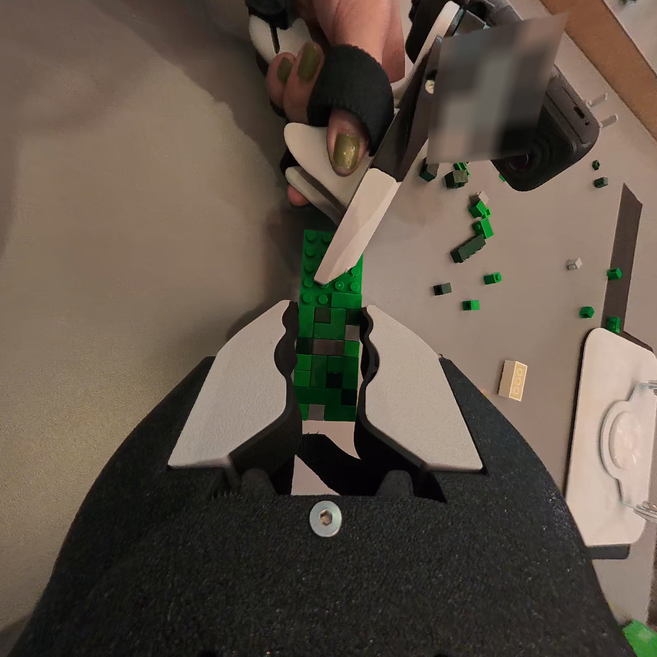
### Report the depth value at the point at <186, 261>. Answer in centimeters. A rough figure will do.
15

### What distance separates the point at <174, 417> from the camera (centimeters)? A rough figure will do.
7

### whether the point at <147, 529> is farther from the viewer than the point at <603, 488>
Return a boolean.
False

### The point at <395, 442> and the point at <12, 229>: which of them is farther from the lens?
point at <12, 229>

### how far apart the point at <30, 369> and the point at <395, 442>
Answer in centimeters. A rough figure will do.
17

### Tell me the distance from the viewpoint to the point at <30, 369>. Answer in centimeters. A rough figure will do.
13

